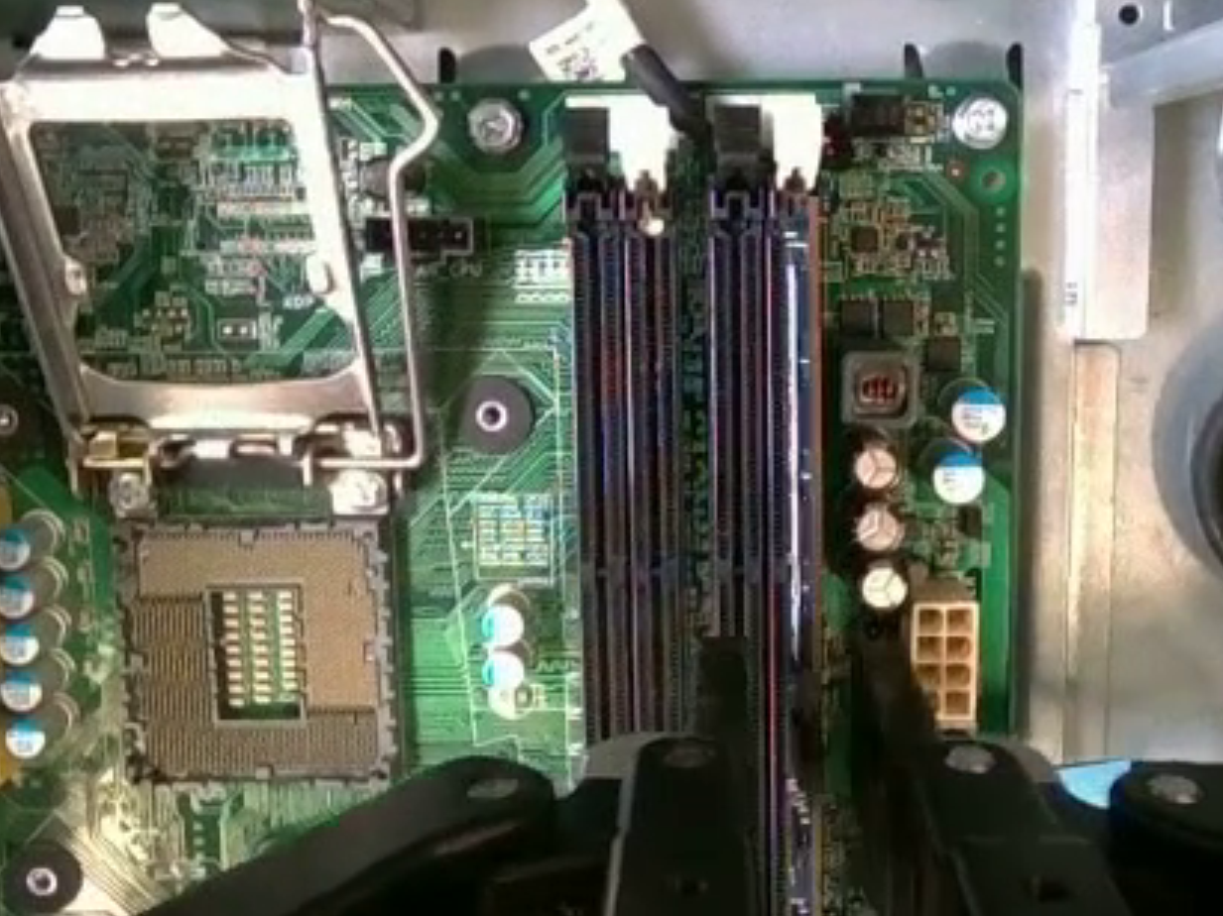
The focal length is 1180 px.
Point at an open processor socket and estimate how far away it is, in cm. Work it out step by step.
Position in the image: (242, 646)
Edges: (133, 654), (391, 650)
Size in the image = sqrt((391 - 133)^2 + (654 - 650)^2) = 258 px
Physical size: about 4.0 cm
Distance from the camera = focal length * physical size / size in the image = 1180 * 4.0 / 258 = 18.3 cm
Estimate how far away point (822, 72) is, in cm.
18.4
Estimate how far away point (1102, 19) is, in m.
0.18
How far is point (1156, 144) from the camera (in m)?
0.19
